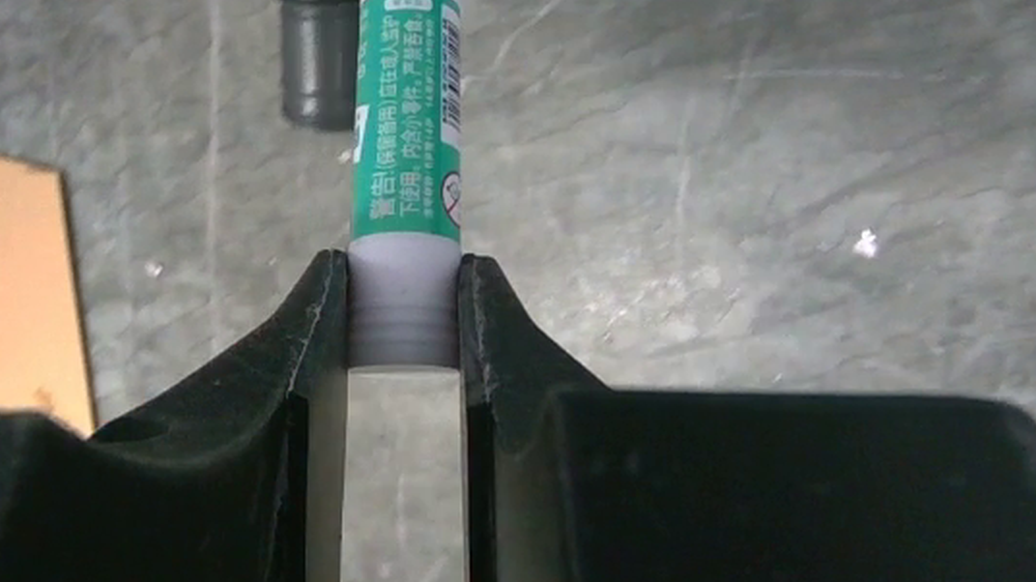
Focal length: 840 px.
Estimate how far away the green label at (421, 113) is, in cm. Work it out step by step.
True span ≈ 1.8 cm
Endpoints: (356, 113), (459, 113)
Span in the image = 459 − 356 = 103 px
Depth = focal length × true span / span in the image = 840 × 1.8 / 103 = 14.7 cm
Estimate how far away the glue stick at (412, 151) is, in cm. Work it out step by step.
True span ≈ 1.8 cm
Endpoints: (354, 151), (459, 151)
Span in the image = 459 − 354 = 105 px
Depth = focal length × true span / span in the image = 840 × 1.8 / 105 = 14.4 cm
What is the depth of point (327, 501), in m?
0.112
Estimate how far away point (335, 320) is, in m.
0.120
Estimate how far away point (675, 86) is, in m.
0.191
